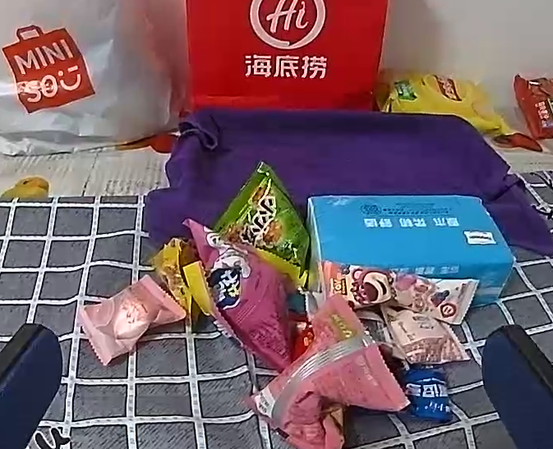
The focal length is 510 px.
[INFO] distance point column 14, row 195 to point column 239, row 52 (cm): 30.0
[INFO] farther from viewpoint point column 239, row 52 vs point column 327, row 413: point column 239, row 52
[INFO] 3D distance between point column 347, row 391 and point column 327, row 413 (cm): 1.9
[INFO] point column 274, row 341 camera range (cm): 32.9
